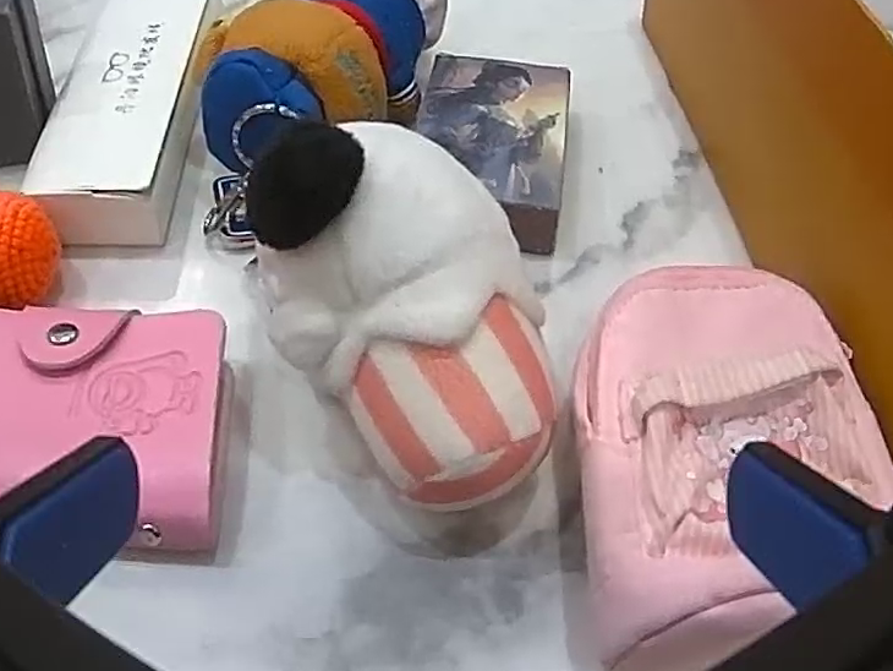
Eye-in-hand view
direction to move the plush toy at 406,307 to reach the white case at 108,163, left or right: left
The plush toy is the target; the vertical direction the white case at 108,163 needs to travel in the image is down.
